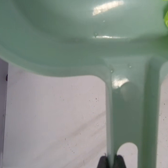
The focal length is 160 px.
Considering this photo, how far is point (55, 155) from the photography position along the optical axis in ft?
1.492

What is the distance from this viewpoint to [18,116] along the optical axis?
20.86 inches

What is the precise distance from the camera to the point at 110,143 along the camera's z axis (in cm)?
8.2

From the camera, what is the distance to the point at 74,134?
44.2cm

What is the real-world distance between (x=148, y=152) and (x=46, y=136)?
0.425 meters

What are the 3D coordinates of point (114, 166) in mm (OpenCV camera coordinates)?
(17, 40, 83)

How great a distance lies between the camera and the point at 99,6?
0.104 metres

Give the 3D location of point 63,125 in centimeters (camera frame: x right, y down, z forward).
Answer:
(-4.9, 10.4, 45.9)

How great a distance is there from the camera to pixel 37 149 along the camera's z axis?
1.578 feet

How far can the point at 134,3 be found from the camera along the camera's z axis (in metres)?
0.104

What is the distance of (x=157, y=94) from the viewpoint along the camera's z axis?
0.074 metres

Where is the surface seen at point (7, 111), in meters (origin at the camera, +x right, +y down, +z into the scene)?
(-0.225, 0.078, 0.550)

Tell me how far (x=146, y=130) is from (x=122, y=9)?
0.247 feet

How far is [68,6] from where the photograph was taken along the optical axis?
10.2 centimetres
